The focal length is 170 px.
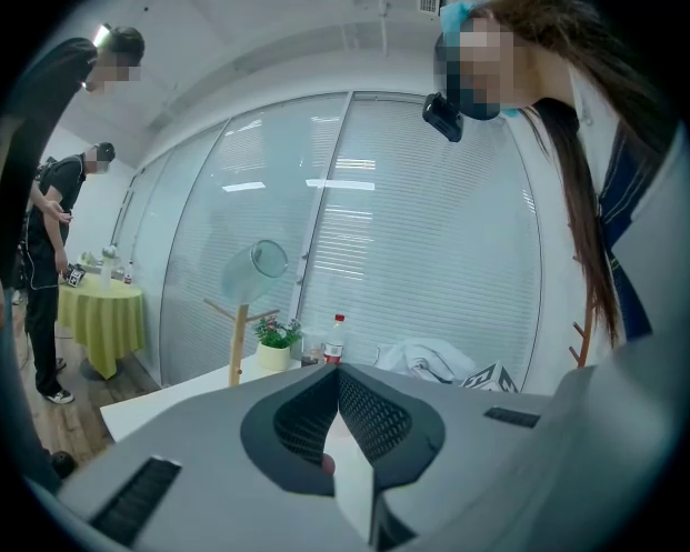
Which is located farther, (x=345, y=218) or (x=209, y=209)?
(x=209, y=209)

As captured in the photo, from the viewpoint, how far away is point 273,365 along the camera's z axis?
50.3 cm

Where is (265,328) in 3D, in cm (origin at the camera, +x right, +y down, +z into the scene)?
(-27.5, 18.0, 53.1)

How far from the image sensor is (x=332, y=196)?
72.2 cm

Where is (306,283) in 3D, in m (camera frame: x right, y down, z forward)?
(-0.162, 0.032, 0.688)

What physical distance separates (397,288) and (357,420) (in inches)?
23.20

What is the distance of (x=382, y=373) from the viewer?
0.09 m

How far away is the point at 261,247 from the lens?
0.20 m

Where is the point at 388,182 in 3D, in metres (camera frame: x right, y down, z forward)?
(0.196, -0.422, 0.690)

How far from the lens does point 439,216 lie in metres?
0.64

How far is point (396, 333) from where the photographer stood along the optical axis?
611mm

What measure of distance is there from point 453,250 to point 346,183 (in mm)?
554

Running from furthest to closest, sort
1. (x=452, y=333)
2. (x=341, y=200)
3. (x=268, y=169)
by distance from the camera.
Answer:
(x=268, y=169) > (x=341, y=200) > (x=452, y=333)

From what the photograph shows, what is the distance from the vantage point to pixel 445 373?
0.42m

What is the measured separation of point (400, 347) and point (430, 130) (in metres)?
1.10

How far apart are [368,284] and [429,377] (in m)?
0.38

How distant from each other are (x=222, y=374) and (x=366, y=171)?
962mm

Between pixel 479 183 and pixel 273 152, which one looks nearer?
pixel 479 183

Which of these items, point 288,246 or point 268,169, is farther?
point 268,169

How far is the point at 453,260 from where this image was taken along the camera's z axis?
60.7 centimetres

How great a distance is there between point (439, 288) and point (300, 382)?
656 millimetres

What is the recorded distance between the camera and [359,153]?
733mm

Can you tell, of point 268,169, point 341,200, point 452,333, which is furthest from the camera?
point 268,169
